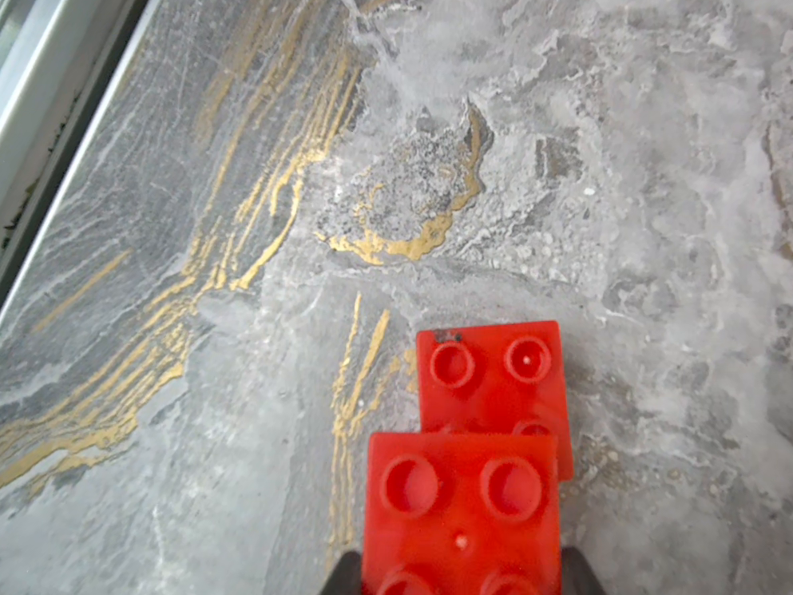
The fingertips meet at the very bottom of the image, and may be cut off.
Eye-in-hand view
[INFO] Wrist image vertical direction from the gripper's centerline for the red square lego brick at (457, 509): Up
